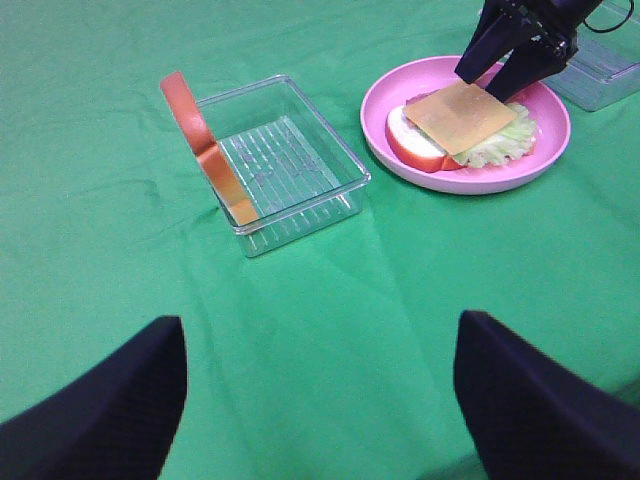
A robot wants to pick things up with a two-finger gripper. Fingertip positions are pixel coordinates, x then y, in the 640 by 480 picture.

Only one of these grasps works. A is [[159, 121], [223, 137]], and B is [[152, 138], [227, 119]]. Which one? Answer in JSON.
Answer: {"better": "B", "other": "off_balance"}

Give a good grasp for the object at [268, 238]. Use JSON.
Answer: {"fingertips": [[148, 109], [202, 91]]}

